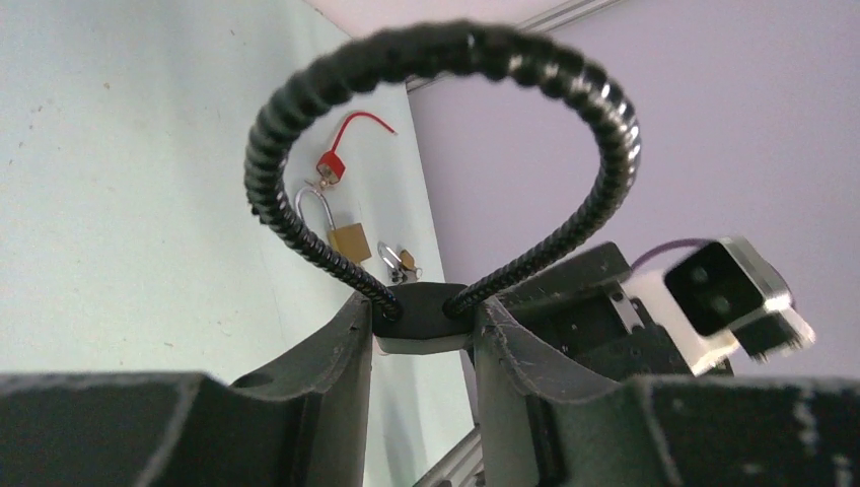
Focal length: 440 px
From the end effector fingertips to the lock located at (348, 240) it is 42.7 cm.
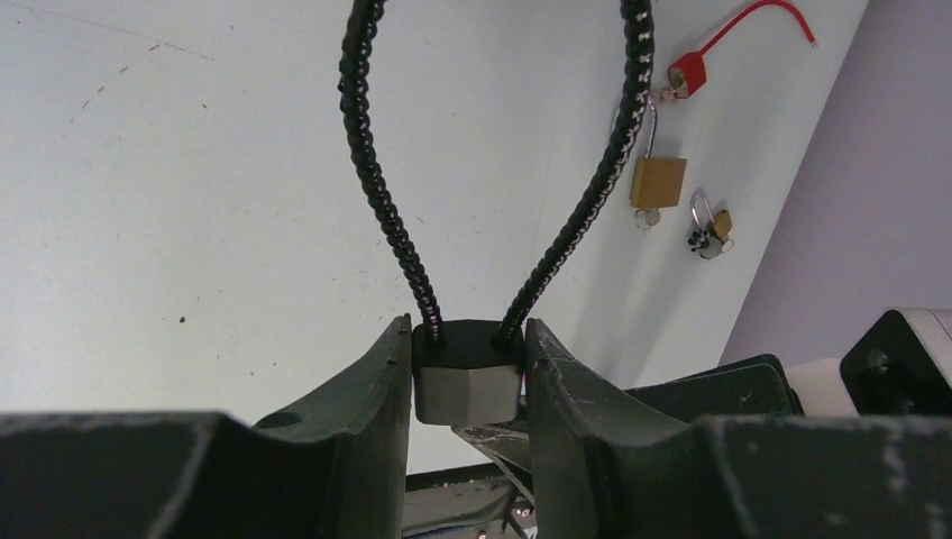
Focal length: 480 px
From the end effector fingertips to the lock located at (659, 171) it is 39.9 cm.
